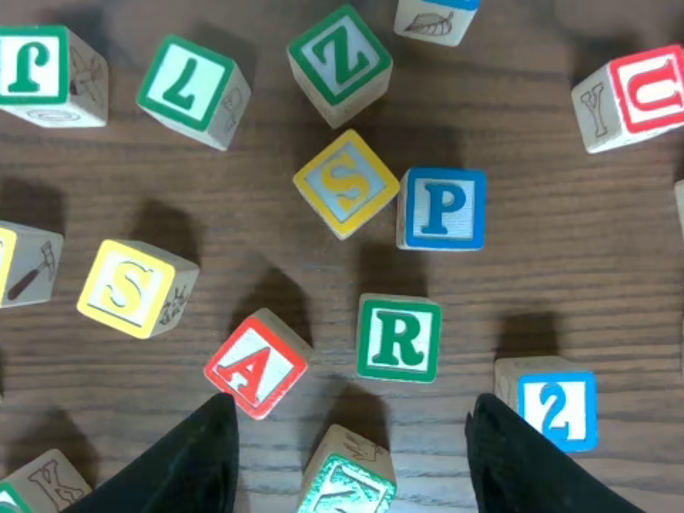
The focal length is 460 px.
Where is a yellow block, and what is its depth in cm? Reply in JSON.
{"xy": [348, 184], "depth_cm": 17.4}
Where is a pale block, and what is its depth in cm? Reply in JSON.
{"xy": [47, 69], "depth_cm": 17.3}
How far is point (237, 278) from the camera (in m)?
0.203
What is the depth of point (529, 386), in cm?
17.4
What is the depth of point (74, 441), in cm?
20.2
